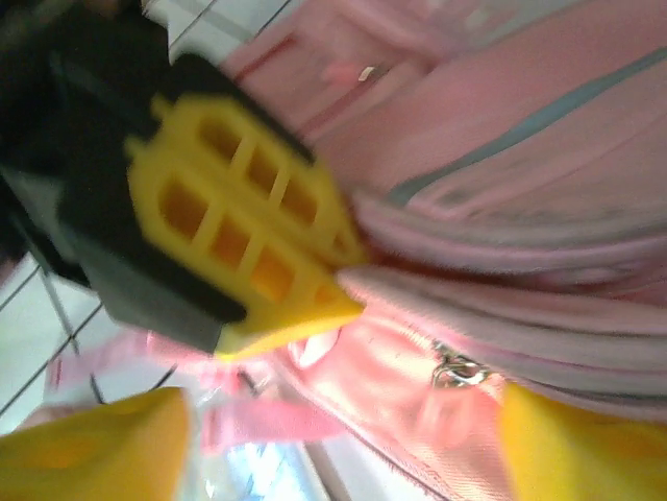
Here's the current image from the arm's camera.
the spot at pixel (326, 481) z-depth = 22.3 cm
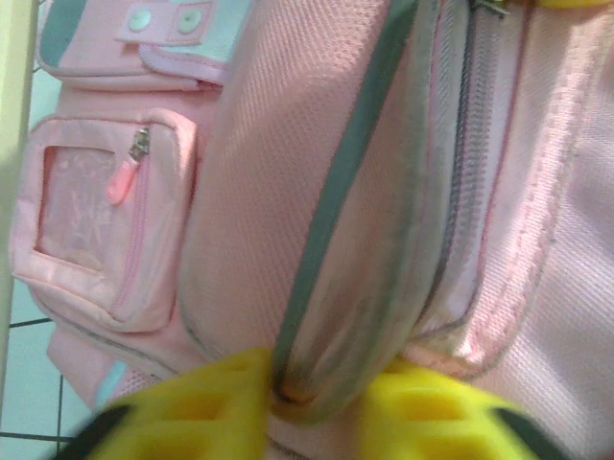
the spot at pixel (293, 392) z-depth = 8.9 cm
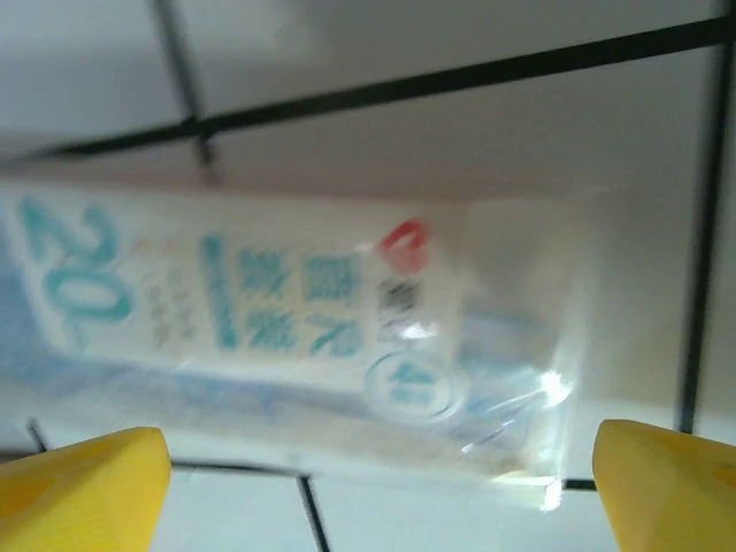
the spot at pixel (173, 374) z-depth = 13.0 cm
